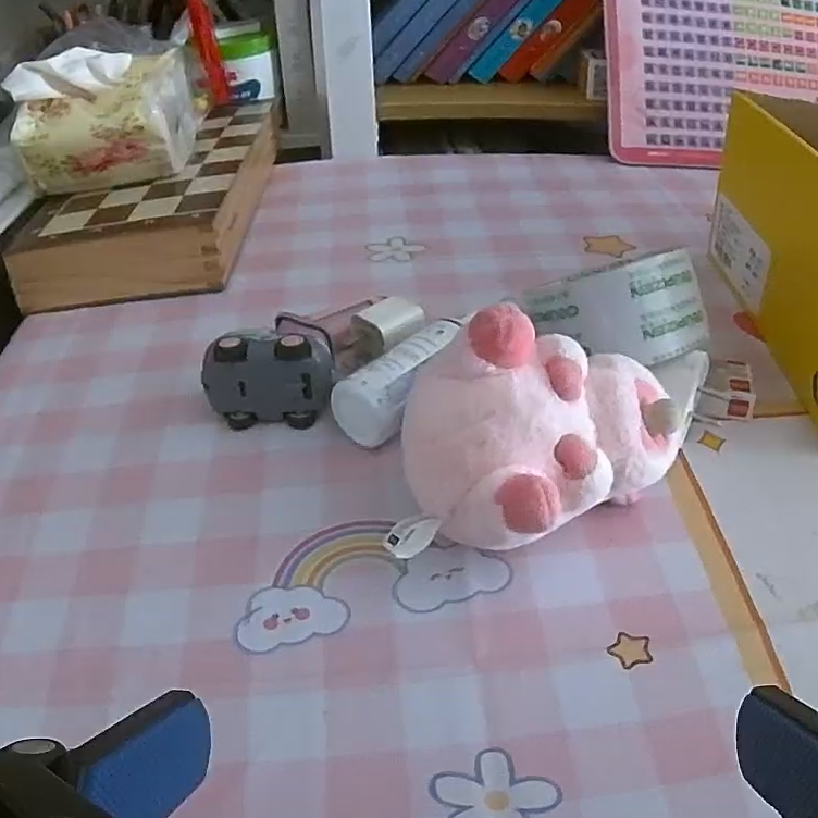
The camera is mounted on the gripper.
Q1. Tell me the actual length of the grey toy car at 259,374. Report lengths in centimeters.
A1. Somewhere around 6.2 centimeters.

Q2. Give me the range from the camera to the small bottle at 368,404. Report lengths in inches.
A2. It's about 13.7 inches away.

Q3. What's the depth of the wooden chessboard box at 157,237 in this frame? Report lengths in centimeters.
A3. The depth is 44.8 centimeters.

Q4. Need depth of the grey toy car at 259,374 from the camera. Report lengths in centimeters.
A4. The camera is 36.2 centimeters from the grey toy car at 259,374.

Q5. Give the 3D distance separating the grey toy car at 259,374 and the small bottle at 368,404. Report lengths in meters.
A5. Close to 0.057 meters.

